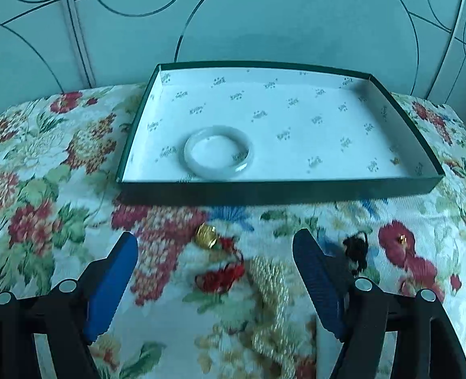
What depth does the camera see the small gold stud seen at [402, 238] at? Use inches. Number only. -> 7.7
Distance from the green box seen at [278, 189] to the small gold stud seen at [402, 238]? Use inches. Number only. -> 5.4
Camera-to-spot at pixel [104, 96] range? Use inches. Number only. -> 12.3
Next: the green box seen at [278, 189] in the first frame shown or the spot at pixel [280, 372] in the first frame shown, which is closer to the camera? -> spot at pixel [280, 372] in the first frame shown
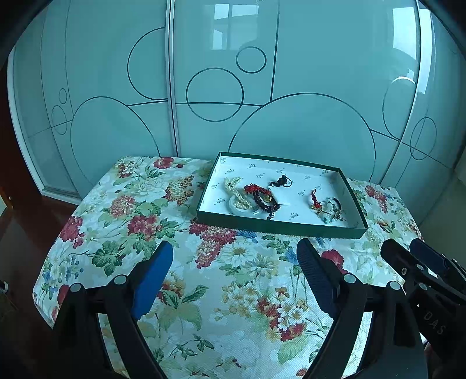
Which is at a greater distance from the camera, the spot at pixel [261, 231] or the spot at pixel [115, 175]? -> spot at pixel [115, 175]
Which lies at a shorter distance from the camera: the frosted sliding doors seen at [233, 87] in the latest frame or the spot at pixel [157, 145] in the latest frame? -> frosted sliding doors seen at [233, 87] in the latest frame
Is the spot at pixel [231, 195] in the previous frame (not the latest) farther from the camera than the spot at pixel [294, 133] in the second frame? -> no
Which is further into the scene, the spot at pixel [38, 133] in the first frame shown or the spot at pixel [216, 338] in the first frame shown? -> spot at pixel [38, 133] in the first frame shown
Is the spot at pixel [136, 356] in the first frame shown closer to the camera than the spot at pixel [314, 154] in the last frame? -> yes
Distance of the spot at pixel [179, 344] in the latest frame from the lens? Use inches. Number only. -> 6.4
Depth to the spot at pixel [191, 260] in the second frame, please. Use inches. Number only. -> 10.4
